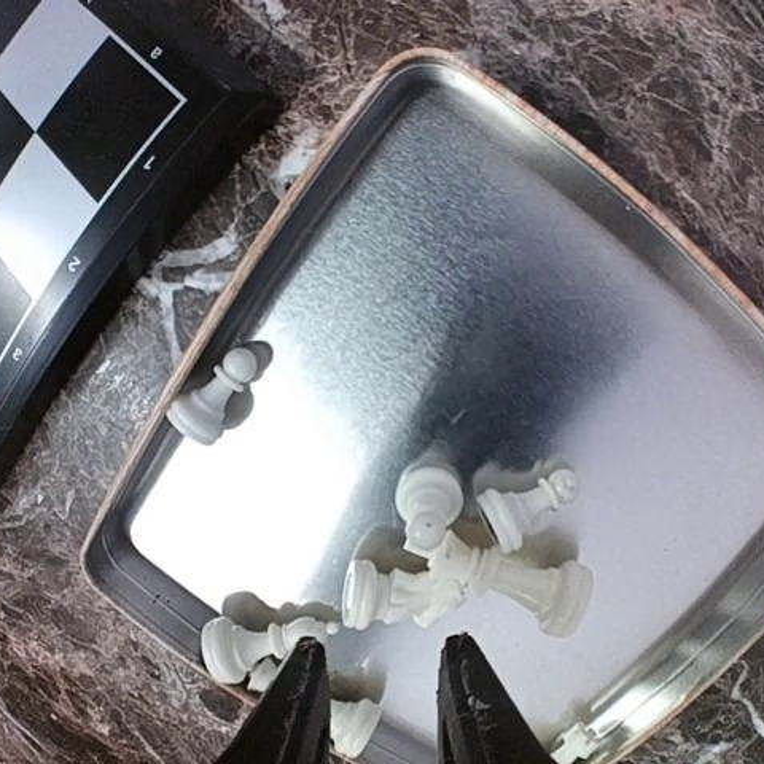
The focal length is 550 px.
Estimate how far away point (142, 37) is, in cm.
10.5
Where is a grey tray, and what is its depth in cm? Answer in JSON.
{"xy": [457, 282], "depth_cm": 12.3}
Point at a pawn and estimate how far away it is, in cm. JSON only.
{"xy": [196, 413], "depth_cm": 12.3}
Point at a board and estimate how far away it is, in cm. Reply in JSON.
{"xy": [51, 123], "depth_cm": 11.1}
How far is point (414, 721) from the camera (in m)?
0.149
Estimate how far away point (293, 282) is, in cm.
12.7
